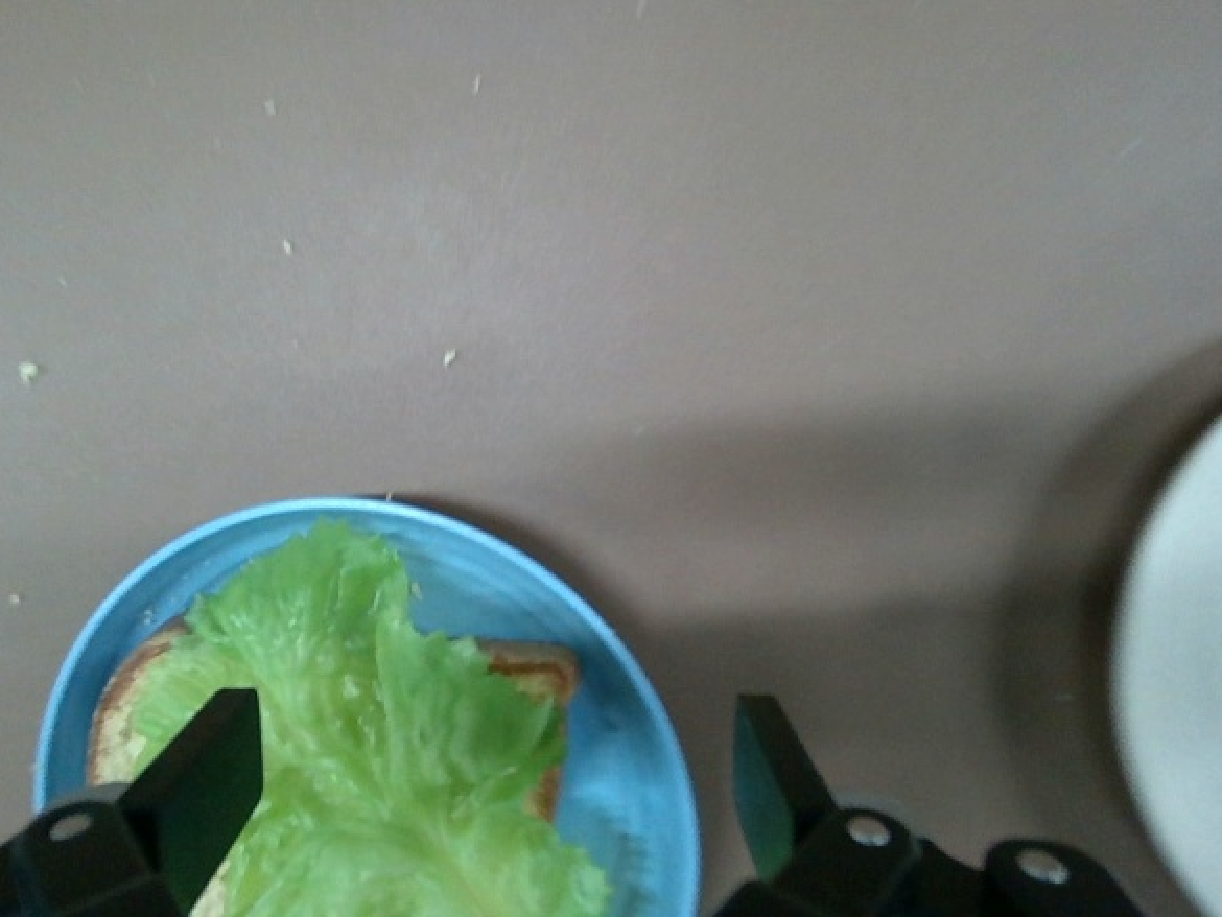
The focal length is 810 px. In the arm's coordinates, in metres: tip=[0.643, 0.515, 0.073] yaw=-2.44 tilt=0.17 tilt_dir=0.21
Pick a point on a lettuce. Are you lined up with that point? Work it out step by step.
Lettuce: pixel (366, 730)
Where the gripper would land: (554, 621)
Offset right in the picture ≈ -0.050 m
Offset up in the picture ≈ -0.026 m
Picture right, in the arm's axes = (cos(yaw), sin(yaw)) = (cos(-2.44), sin(-2.44)) = (-0.764, -0.645)
Picture up, in the arm's axes = (-sin(yaw), cos(yaw)) = (0.645, -0.764)
Move = offset right × picture right + offset up × picture up = -0.050 × (-0.764, -0.645) + (-0.026) × (0.645, -0.764) = (0.021, 0.052) m
New position = tip + move = (0.643, 0.515) + (0.021, 0.052) = (0.664, 0.567) m
Distance to move = √(0.021² + 0.052²) = 0.056 m
Lined up (within 0.02 m)? 0.056 ≥ 0.02, so no
